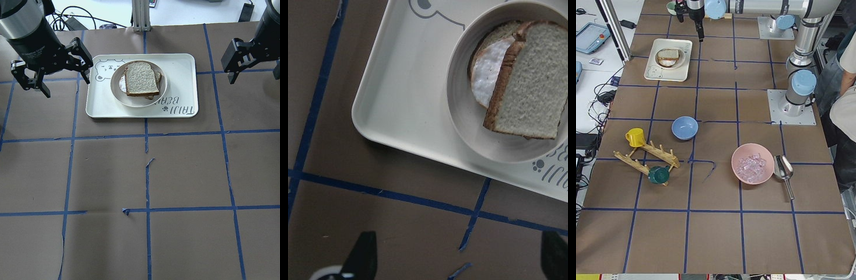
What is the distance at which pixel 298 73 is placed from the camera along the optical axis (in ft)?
1.14

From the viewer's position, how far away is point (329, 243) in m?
0.40

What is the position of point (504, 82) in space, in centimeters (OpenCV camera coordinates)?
(8.7, -6.6, 30.7)

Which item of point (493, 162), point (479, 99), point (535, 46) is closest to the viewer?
point (535, 46)

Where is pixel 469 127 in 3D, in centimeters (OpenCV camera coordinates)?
(5.7, -1.7, 37.3)

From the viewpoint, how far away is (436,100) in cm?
38.1

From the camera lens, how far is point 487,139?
0.38 metres

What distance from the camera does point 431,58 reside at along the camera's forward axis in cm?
36.8

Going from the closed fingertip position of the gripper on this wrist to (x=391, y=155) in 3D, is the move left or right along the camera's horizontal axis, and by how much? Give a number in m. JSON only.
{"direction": "left", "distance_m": 0.069}

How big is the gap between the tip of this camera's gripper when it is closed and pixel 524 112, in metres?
0.21

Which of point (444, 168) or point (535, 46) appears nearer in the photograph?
point (535, 46)

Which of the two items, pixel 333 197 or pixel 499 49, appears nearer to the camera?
pixel 499 49

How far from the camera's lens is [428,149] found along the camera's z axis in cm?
38.6

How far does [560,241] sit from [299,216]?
0.36 meters

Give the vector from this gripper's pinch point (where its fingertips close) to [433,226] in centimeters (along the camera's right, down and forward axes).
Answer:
(-0.8, 7.9, 26.5)

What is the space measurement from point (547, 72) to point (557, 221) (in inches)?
11.51

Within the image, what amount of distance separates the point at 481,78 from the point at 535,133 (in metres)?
0.09

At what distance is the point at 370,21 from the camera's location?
0.35 metres

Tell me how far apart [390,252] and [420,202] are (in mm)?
95

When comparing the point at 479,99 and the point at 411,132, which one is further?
the point at 411,132

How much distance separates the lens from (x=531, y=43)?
0.984 feet

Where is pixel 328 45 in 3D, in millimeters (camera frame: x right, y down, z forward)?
(-125, -119, 344)

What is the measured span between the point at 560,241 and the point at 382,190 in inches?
11.81

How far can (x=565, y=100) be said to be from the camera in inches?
12.75

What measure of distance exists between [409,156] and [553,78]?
0.704 ft

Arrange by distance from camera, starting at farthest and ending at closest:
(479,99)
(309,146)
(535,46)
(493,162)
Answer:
1. (493,162)
2. (309,146)
3. (479,99)
4. (535,46)

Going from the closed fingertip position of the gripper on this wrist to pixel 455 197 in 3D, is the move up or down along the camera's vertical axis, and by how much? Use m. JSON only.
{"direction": "down", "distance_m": 0.031}
